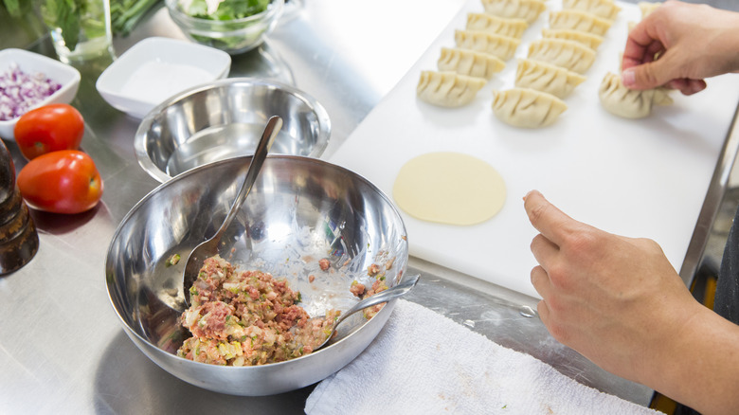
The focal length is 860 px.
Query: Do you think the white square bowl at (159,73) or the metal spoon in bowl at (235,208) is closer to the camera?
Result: metal spoon in bowl
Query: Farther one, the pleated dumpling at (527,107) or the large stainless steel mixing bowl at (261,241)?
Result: pleated dumpling
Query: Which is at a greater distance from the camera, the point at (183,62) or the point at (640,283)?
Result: point at (183,62)
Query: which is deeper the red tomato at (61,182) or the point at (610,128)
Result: point at (610,128)
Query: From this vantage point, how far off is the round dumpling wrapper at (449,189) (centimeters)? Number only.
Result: 76.2
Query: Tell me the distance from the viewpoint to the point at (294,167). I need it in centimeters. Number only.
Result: 69.6
